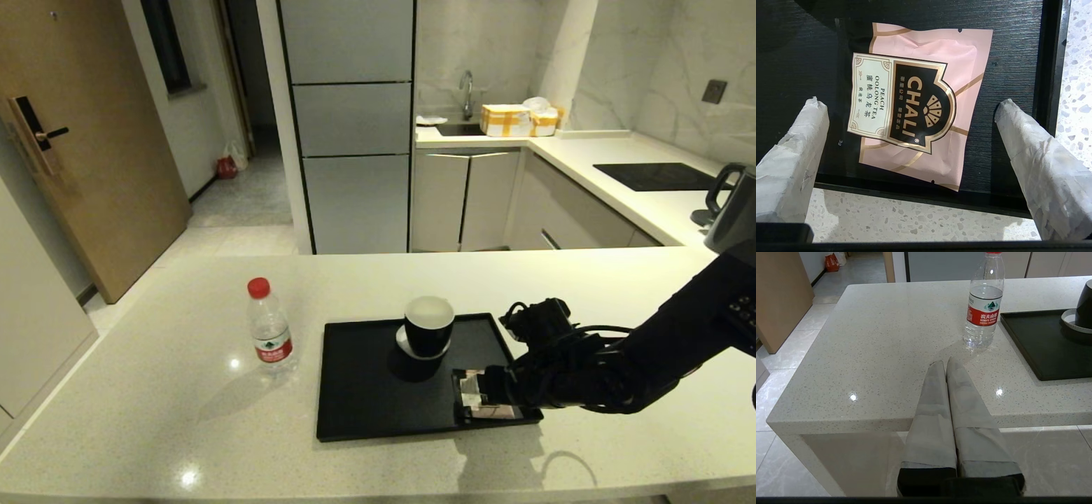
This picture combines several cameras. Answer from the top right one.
How much jaw opening does the pink-and-black tea sachet at x=914, y=105 require?
(1) 2.0 in
(2) 3.4 in
(3) 5.9 in
(4) 1.2 in

2

